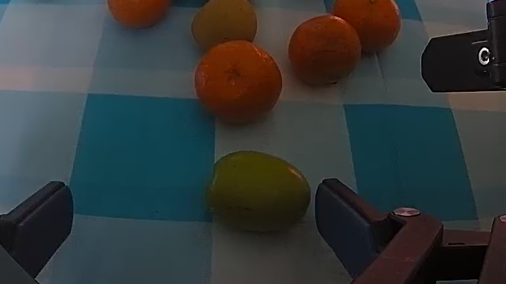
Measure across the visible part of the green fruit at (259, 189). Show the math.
Physical size ≈ 2.8 cm
Edges: (249, 232), (269, 154)
Apparent size = √((269 − 249)² + (232 − 154)²) = 81 px
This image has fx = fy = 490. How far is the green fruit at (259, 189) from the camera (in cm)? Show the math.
Distance from the camera = focal length × physical size / apparent size = 490 × 2.8 / 81 = 16.9 cm
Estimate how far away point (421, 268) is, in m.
0.077
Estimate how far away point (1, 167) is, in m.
0.187
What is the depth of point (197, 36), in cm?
21.9
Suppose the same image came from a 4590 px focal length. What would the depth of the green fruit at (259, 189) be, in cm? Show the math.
Distance from the camera = focal length × physical size / apparent size = 4590 × 2.8 / 81 = 158.7 cm
